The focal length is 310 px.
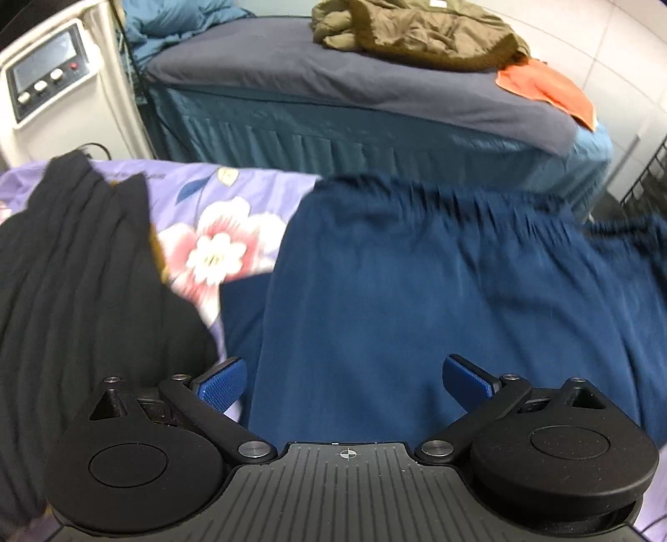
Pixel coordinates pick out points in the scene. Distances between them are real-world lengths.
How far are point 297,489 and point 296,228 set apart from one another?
0.655 feet

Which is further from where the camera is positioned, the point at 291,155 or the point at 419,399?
the point at 291,155

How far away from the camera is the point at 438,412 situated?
0.177 m

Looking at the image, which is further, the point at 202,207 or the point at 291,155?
the point at 291,155

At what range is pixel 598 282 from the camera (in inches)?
9.18

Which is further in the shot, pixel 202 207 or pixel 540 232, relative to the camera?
pixel 202 207

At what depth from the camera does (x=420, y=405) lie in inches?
7.07

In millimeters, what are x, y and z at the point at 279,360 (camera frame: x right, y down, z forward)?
(-40, 47, 184)

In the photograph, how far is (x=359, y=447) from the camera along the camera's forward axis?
6.4 cm

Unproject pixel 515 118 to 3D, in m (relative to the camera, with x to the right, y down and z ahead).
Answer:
(0.358, -0.346, 0.513)

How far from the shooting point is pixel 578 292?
0.222m

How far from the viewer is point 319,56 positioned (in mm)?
649

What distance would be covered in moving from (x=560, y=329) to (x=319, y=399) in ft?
0.626

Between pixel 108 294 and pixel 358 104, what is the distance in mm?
672

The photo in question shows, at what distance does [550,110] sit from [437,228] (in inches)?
22.38

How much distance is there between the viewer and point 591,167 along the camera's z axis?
53.1 cm

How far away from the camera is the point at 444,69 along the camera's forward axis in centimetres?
59.5

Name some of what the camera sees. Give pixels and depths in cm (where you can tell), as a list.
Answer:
- large navy blue garment (417, 284): 21.7 cm
- floral lilac sheet (217, 217): 33.1 cm
- black garment (75, 271)
